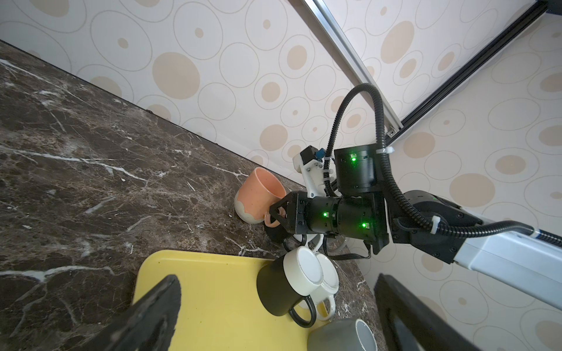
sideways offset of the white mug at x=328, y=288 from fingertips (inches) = right 4
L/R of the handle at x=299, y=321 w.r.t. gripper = right
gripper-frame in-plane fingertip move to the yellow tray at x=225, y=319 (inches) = left 3, then down 9
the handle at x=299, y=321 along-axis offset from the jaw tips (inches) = 6
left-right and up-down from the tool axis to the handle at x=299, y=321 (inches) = right 2, then down 12
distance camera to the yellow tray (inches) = 12
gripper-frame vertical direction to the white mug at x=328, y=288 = down
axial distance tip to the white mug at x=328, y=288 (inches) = 8
